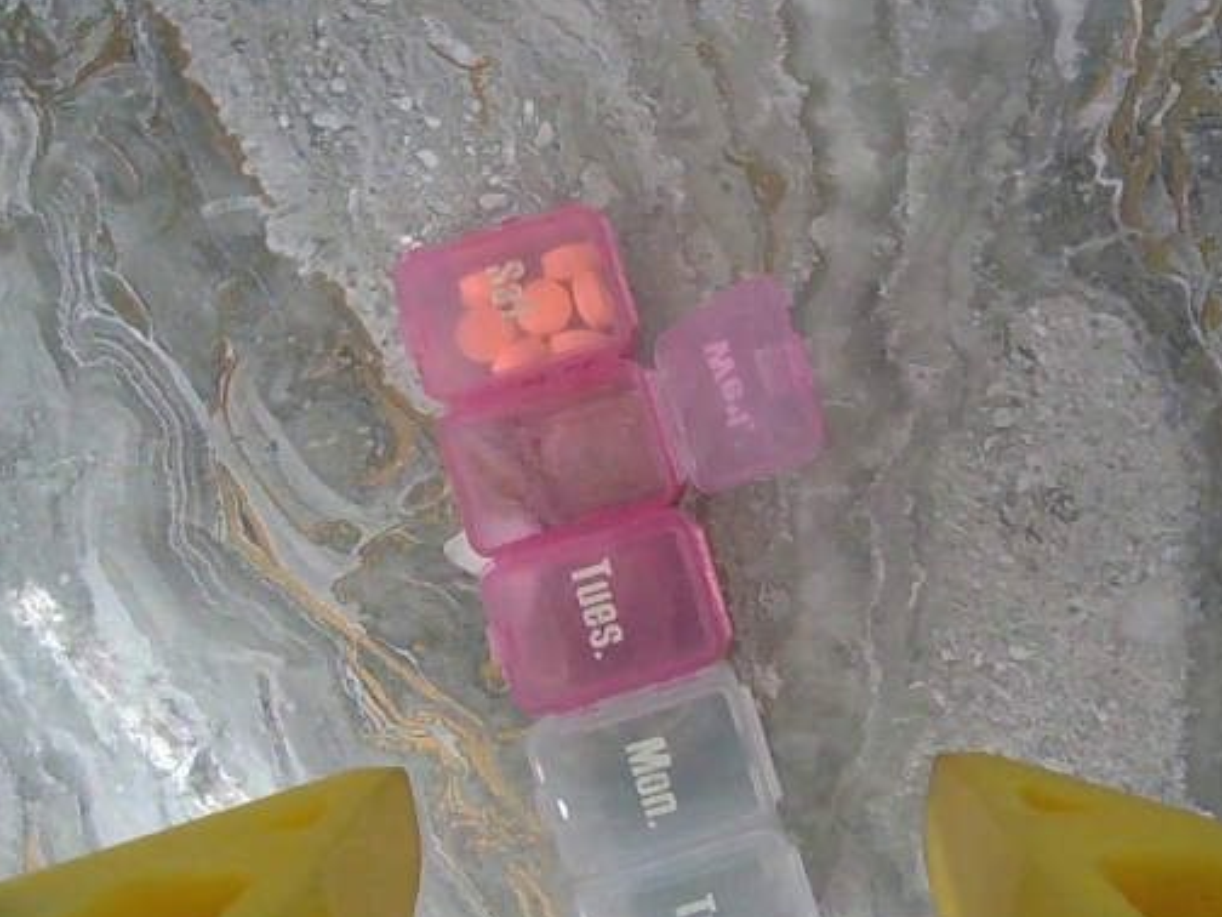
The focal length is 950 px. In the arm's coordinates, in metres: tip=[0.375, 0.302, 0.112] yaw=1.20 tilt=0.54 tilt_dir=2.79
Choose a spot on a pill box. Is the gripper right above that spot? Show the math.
Pill box: at (612, 610)
Where the gripper would land: (676, 694)
Offset right in the image ≈ -0.011 m
Offset up in the image ≈ 0.014 m
Image right, in the arm's axes = (cos(yaw), sin(yaw)) = (cos(1.20), sin(1.20)) = (0.362, 0.932)
Image up, in the arm's axes = (-sin(yaw), cos(yaw)) = (-0.932, 0.362)
Move = offset right × image right + offset up × image up = -0.011 × (0.362, 0.932) + 0.014 × (-0.932, 0.362) = (-0.017, -0.005) m
New position = tip + move = (0.375, 0.302) + (-0.017, -0.005) = (0.358, 0.297) m
Length of the move = √((-0.017)² + (-0.005)²) = 0.018 m
Lined up (within 0.02 m)? 0.018 < 0.02, so yes
